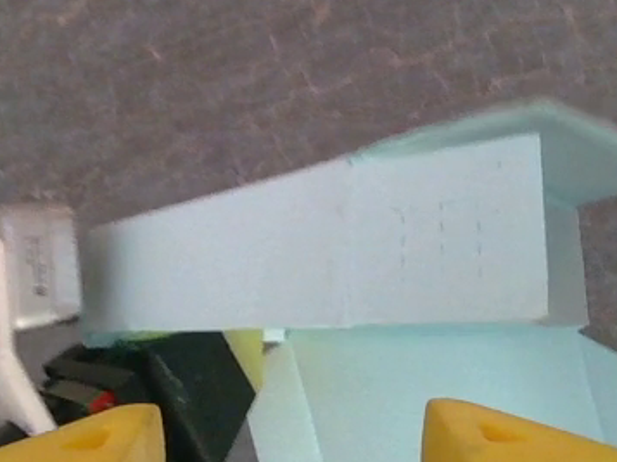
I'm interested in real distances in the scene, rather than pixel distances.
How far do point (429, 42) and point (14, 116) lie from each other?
0.35m

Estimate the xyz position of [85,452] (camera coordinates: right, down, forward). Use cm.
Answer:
(-2.5, 2.5, 7.8)

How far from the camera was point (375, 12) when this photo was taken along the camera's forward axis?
460 mm

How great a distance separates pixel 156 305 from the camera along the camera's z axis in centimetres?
21.7

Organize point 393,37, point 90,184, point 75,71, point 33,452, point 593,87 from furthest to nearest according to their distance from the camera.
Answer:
point 75,71 → point 90,184 → point 393,37 → point 593,87 → point 33,452

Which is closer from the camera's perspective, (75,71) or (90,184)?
(90,184)

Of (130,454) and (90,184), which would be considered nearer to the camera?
(130,454)

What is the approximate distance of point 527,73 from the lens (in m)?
0.41

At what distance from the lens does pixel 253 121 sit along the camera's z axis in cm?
47.1

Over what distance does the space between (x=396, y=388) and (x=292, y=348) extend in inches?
2.19

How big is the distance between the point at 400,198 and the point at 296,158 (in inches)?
11.94

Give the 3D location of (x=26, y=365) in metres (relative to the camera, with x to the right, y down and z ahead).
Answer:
(-0.199, 0.095, 0.477)

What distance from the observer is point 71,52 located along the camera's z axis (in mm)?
555

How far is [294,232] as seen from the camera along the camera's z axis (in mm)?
171

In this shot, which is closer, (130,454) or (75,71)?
(130,454)

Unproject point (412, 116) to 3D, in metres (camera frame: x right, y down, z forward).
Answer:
(0.066, -0.073, 0.430)

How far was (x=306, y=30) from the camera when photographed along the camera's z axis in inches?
18.79

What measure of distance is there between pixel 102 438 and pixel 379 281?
0.08 m

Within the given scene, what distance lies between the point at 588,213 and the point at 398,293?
0.27m

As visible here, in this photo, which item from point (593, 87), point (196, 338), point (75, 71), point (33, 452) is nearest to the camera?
point (33, 452)

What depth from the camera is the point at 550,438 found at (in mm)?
80

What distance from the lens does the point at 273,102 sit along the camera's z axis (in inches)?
18.49

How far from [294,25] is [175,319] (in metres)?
0.33
